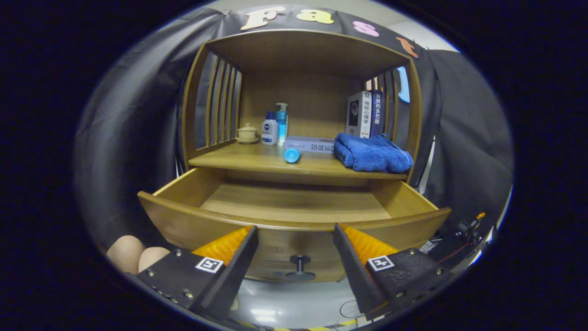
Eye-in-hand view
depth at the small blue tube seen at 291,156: 31.4 cm
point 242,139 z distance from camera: 52.1 cm
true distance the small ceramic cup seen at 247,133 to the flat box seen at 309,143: 23.2 cm
